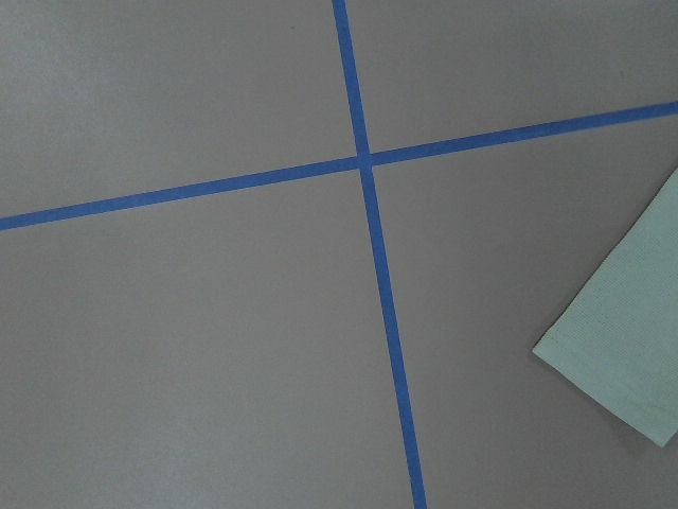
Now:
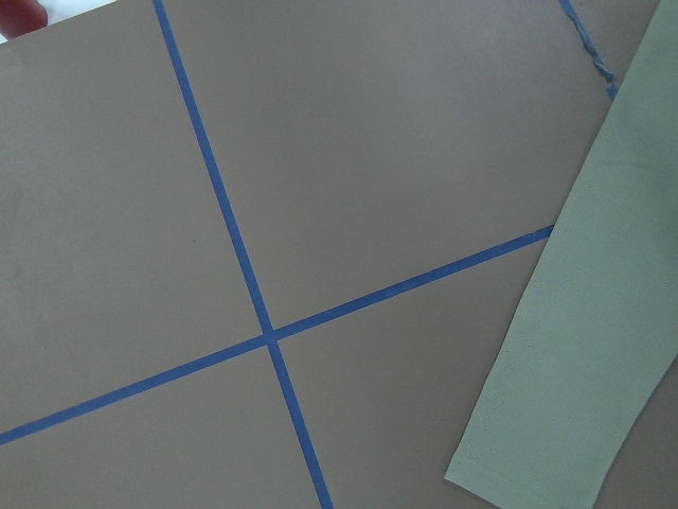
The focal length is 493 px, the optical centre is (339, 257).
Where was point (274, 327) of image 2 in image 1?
[372, 150]
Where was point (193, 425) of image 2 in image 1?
[261, 241]
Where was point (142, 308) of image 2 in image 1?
[220, 97]
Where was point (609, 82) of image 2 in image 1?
out of view
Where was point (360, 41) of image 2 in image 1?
out of view
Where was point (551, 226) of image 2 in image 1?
out of view
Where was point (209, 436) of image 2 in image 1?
[278, 256]
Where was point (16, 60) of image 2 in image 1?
out of view
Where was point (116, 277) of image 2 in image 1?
[193, 54]
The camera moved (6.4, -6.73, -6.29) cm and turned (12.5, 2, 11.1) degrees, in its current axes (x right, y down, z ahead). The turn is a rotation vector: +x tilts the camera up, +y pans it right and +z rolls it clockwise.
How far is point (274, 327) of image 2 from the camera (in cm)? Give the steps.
Match in image 1: (372, 150)
Lens distortion: small
Without the rotation = (372, 150) rotated by (-12.5, -2, -11.1) degrees = (344, 256)
Parallax in y = 256 − 327 = -71 px
Pixels from centre = 256 − 257 = -1 px
Depth = (focal length × move down − pixels from centre × move ahead) / parallax = (493 × (-6.73) − (-1) × (-6.29)) / (-71) = (-3317.89 − 6.29) / (-71) = -3324.18 / (-71) = 46.8 cm
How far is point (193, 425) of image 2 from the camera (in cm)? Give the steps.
Match in image 1: (261, 241)
Lens distortion: small
Without the rotation = (261, 241) rotated by (-12.5, -2, -11.1) degrees = (250, 367)
Parallax in y = 367 − 425 = -58 px
Pixels from centre = 367 − 257 = 110 px
Depth = (focal length × move down − pixels from centre × move ahead) / parallax = (493 × (-6.73) − 110 × (-6.29)) / (-58) = (-3317.89 − (-691.9)) / (-58) = -2625.99 / (-58) = 45.3 cm
